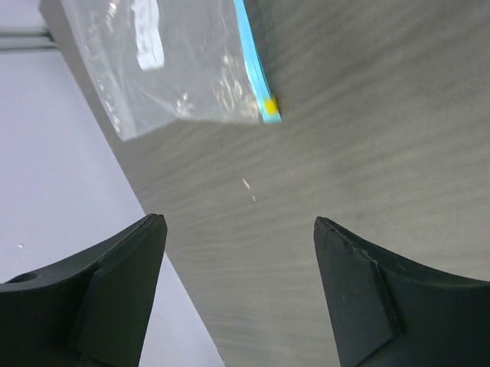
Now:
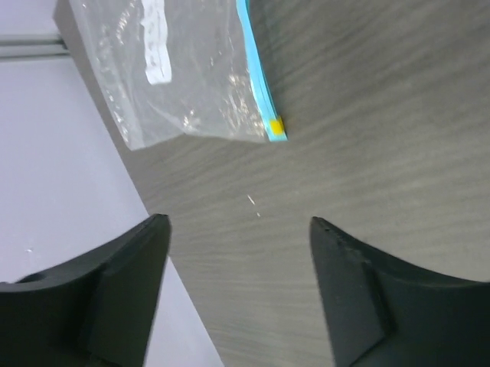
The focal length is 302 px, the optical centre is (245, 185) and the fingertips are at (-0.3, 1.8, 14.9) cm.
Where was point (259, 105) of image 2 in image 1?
[253, 85]
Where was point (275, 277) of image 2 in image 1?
[271, 262]
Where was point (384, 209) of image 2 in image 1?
[378, 182]
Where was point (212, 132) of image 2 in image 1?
[206, 116]
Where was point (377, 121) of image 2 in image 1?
[369, 96]
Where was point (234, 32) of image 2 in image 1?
[227, 12]
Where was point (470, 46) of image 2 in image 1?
[458, 13]
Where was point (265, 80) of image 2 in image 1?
[259, 60]
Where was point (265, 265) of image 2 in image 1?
[261, 250]
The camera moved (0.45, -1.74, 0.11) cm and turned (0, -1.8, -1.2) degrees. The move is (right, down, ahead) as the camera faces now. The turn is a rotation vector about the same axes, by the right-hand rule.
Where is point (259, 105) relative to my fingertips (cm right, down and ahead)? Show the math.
Match in image 1: (253, 85)
Lens distortion: small
With the camera's turn undone = (253, 85) rotated by (0, 1.8, 1.2) degrees = (265, 85)
Parallax in y = 85 - 105 = -20 px
Pixels from centre = 85 - 185 = -100 px
Depth = (focal length * move down - pixels from centre * move ahead) / parallax = (302 * (-1.74) - (-100) * 0.11) / (-20) = (-525.48 - (-11)) / (-20) = -514.48 / (-20) = 25.7 cm
Right of the camera = (x - centre x) * depth / focal length = (259 - 245) * 25.7 / 302 = 1.2 cm
Down from the camera = (y - centre y) * depth / focal length = (105 - 185) * 25.7 / 302 = -6.8 cm
From the fingertips = (right, down, depth) - fingertips = (1.2, -6.8, 25.7) - (-0.3, 1.8, 14.9) = (1.5, -8.6, 10.8) cm
Would closing now pinch that exact spot? no
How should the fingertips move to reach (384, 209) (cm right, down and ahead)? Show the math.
Match in image 1: (378, 182)
Lens distortion: small
With the camera's turn undone = (378, 182) rotated by (0, 1.8, 1.2) degrees = (390, 185)
Parallax in y = 185 - 209 = -24 px
Pixels from centre = 185 - 185 = 0 px
Depth = (focal length * move down - pixels from centre * move ahead) / parallax = (302 * (-1.74) - 0 * 0.11) / (-24) = (-525.48 - 0) / (-24) = -525.48 / (-24) = 21.9 cm
Right of the camera = (x - centre x) * depth / focal length = (384 - 245) * 21.9 / 302 = 10.1 cm
Down from the camera = (y - centre y) * depth / focal length = (209 - 185) * 21.9 / 302 = 1.7 cm
From the fingertips = (right, down, depth) - fingertips = (10.1, 1.7, 21.9) - (-0.3, 1.8, 14.9) = (10.4, -0.1, 7.0) cm
Would closing now pinch that exact spot? no
